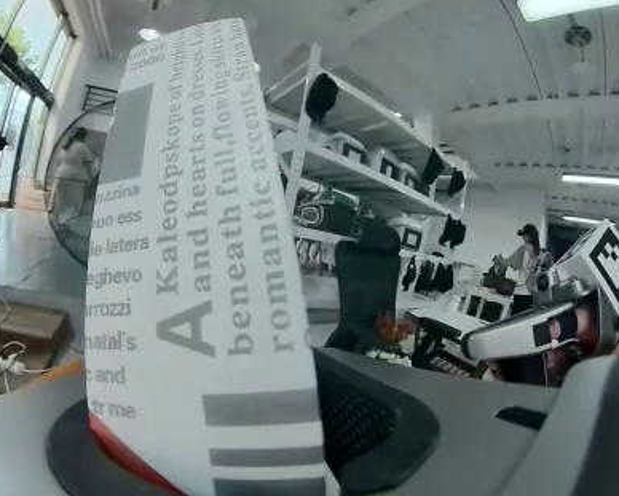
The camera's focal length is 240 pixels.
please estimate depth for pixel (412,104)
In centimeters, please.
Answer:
244.8 centimeters
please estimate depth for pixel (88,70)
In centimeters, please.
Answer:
381.8 centimeters
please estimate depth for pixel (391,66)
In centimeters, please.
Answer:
215.0 centimeters
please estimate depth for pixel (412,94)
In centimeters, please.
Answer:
241.2 centimeters
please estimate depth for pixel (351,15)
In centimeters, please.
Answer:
158.4 centimeters
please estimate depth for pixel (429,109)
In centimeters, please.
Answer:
258.2 centimeters
